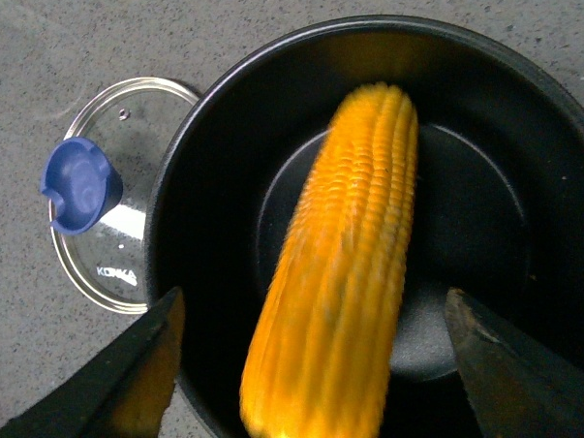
Q1. What would the camera-frame (x right, y down, z forward) coordinates of the corn be, in cm, if you shifted the origin to the gripper's fingertips?
A1. (0.6, 3.6, 3.2)

Q2. What is the position of the lid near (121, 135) expressed in the camera frame? Axes: x right, y down, z forward. Answer in cm.
A2. (-11.6, -5.6, 28.9)

